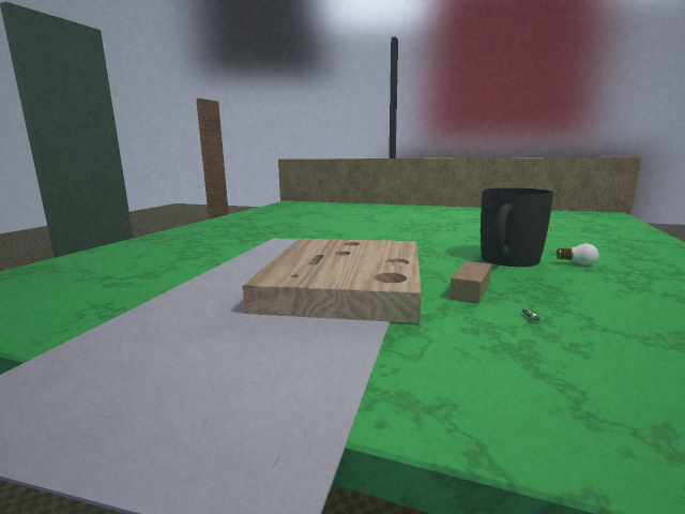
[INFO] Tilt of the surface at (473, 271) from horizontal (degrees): 0
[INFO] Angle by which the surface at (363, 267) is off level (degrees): 0
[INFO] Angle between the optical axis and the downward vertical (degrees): 75
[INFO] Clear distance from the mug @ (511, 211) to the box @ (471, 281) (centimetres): 3.5
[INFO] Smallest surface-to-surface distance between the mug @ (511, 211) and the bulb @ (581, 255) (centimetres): 1.5
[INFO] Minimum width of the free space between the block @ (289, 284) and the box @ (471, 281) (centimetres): 2.9
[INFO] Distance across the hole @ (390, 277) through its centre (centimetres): 2.9
